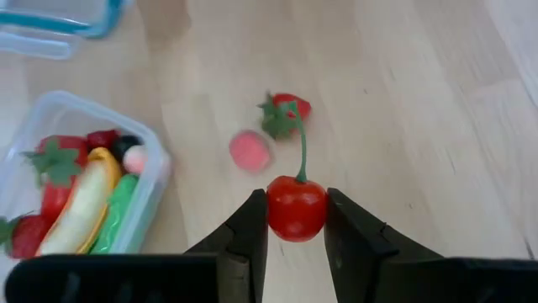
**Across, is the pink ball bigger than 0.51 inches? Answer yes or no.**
Yes

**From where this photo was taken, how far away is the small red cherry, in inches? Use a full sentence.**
From where the picture was taken, the small red cherry is about 3.7 inches away.

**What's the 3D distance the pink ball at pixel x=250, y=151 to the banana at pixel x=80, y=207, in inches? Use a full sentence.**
The real-world distance between the pink ball and the banana is approximately 5.6 inches.

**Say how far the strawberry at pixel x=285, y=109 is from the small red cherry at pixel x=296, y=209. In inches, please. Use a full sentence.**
The strawberry and the small red cherry are 4.7 inches apart.

